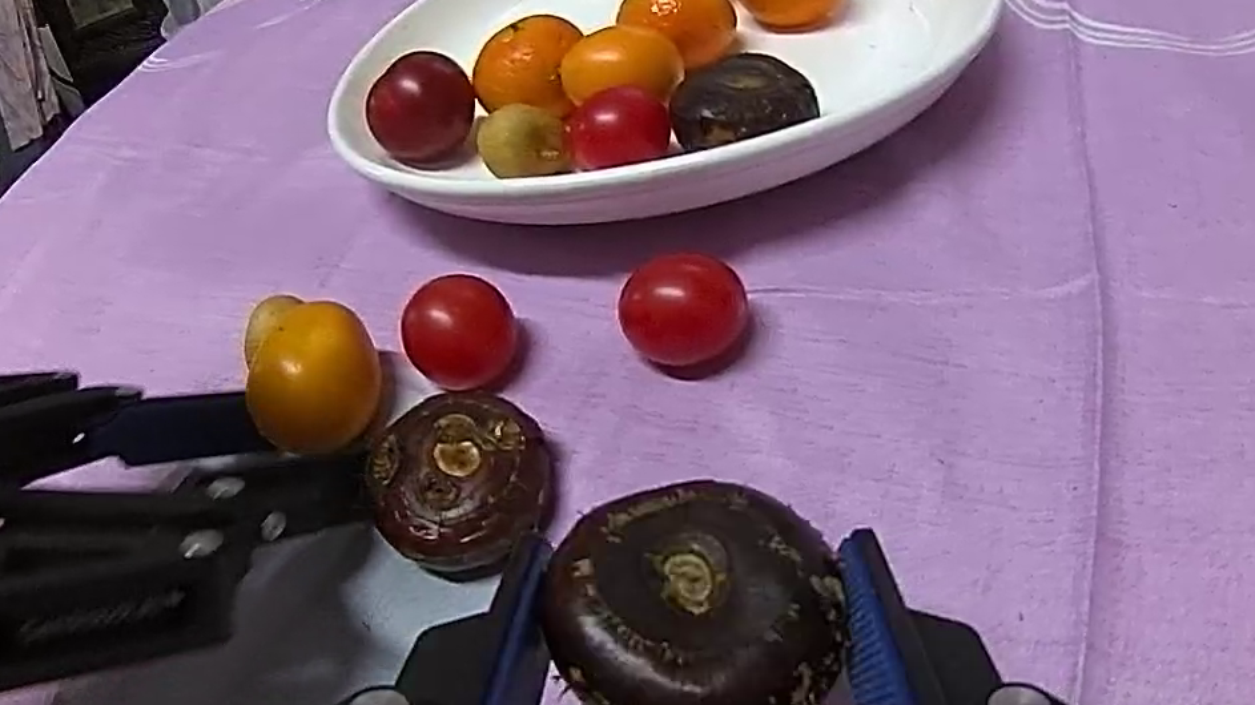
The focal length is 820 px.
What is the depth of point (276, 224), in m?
0.292
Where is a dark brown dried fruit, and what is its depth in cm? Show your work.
Location: (695, 609)
Opposite edges: (553, 655), (838, 584)
Size in pixels = √((838 − 553)² + (655 − 584)²) = 294 px
Real size ≈ 4.0 cm
Distance from the camera = focal length × real size / size in pixels = 820 × 4.0 / 294 = 11.2 cm
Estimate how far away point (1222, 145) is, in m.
0.209
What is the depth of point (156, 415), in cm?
17.9
